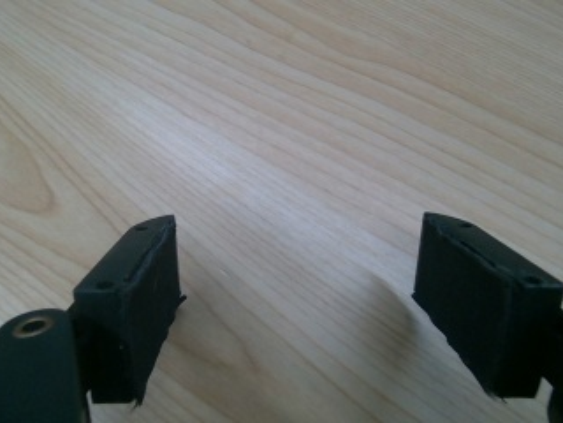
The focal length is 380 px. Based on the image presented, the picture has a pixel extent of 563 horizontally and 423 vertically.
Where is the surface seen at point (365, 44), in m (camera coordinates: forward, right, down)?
(0.168, 0.036, -0.073)

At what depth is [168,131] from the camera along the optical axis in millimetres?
136

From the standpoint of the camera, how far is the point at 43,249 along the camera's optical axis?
11.1 centimetres

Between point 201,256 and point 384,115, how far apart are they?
0.289 feet

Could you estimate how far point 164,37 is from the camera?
0.527 feet

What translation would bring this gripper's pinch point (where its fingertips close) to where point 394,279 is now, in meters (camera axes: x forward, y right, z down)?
(0.003, 0.029, 0.014)

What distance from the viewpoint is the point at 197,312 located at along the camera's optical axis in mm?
106

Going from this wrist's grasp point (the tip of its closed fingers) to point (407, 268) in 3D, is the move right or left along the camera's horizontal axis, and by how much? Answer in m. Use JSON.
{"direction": "right", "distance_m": 0.034}

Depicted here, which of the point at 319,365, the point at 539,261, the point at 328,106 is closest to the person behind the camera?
the point at 319,365

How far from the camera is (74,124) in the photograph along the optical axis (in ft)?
0.441

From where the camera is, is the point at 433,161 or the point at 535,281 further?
the point at 433,161

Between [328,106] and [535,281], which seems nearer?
[535,281]

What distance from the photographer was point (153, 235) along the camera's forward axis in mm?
78

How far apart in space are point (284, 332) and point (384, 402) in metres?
0.031

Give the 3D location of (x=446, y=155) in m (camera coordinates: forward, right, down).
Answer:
(0.141, 0.060, -0.020)

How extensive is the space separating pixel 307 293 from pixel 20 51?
0.149 m

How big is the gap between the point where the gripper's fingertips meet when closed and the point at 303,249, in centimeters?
0.8

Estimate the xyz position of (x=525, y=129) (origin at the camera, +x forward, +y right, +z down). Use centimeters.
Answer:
(15.1, 9.4, -3.2)

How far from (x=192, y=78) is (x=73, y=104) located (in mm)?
46

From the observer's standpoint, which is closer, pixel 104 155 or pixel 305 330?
pixel 305 330

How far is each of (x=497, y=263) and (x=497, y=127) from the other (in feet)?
0.333

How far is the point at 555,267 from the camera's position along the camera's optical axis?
0.123 meters

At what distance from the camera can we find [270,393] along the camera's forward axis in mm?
97

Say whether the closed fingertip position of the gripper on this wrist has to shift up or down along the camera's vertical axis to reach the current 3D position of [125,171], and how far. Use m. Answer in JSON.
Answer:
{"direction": "up", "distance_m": 0.020}

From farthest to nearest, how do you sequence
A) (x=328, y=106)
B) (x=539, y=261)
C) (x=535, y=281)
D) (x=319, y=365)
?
(x=328, y=106)
(x=539, y=261)
(x=319, y=365)
(x=535, y=281)

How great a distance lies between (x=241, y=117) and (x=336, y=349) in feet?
0.286

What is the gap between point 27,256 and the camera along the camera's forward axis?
109mm
